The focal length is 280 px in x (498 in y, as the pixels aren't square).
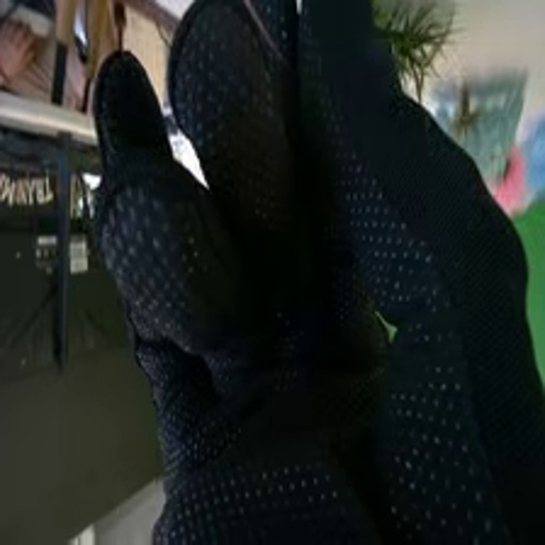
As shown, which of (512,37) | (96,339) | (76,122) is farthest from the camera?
(96,339)

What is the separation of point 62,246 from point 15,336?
105 millimetres

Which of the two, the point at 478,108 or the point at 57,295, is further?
the point at 57,295

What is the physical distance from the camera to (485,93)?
0.146 metres

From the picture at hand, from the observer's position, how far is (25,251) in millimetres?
462

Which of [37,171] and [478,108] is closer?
[478,108]

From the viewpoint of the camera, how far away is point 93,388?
549 mm

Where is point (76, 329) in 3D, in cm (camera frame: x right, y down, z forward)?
(-38.0, 6.4, 52.1)

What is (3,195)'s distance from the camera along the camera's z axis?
1.442 ft

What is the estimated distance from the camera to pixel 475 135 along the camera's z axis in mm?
151

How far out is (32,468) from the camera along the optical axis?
47.7cm

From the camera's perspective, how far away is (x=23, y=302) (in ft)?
1.507

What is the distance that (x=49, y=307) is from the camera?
48.8 cm

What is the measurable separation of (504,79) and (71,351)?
0.644m

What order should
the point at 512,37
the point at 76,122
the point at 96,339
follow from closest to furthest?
the point at 512,37
the point at 76,122
the point at 96,339

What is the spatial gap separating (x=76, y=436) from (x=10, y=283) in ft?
0.636

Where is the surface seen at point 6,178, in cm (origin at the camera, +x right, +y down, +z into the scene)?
(-43.2, -8.2, 43.9)

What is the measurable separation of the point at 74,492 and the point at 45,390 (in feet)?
0.430

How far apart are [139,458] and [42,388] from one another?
0.219 meters

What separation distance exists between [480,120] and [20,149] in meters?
0.580

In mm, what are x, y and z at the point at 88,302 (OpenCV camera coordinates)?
(-367, 37, 537)

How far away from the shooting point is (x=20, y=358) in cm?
45.9

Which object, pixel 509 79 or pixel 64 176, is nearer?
pixel 509 79
